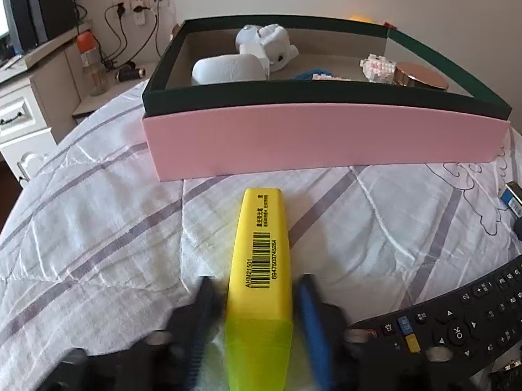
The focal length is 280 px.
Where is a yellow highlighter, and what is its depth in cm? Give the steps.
Pixel: (260, 272)
Edge pixels: (227, 294), (292, 294)
Span in pixels = 292 − 227 = 65 px
Actual span ≈ 2.4 cm
Distance from the camera = focal length × actual span / span in pixels = 280 × 2.4 / 65 = 10.3 cm
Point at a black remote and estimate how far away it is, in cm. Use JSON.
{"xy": [470, 317], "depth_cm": 9.2}
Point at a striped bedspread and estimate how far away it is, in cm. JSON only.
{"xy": [87, 241], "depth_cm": 13.3}
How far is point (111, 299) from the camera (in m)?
0.11
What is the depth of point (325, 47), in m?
0.32
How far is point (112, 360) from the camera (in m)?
0.07
